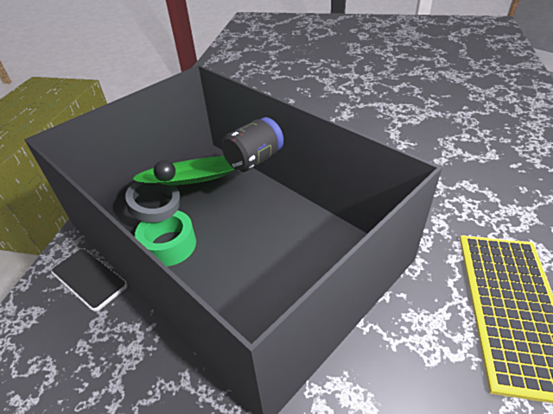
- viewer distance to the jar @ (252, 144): 27.3 inches
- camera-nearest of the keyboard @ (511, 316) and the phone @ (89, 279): The keyboard
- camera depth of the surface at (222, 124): 38.5 inches
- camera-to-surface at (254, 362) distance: 16.7 inches
